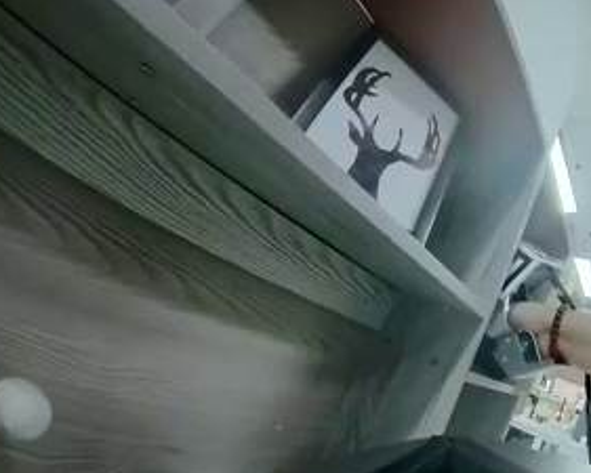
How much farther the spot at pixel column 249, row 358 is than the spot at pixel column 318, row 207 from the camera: 0.103m.
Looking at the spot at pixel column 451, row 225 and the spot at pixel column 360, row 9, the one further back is the spot at pixel column 451, row 225.
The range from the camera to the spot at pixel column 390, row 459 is 0.078m.
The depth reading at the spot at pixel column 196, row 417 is 0.276m.
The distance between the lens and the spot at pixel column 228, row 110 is 0.136m.
